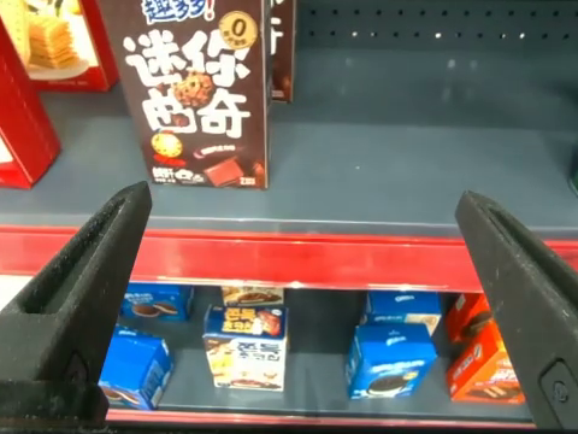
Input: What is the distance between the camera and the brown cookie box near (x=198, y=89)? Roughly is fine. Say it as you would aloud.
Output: Twenty-five centimetres
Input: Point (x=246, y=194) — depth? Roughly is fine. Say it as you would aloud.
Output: Thirty centimetres
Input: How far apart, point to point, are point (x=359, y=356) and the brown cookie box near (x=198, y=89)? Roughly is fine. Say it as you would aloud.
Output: Forty-three centimetres
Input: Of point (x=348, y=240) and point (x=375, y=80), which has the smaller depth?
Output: Point (x=348, y=240)
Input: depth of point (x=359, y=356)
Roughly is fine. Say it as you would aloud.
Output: Fifty-four centimetres
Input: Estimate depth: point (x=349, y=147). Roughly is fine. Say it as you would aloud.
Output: Thirty-four centimetres
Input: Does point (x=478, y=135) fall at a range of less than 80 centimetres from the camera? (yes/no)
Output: Yes
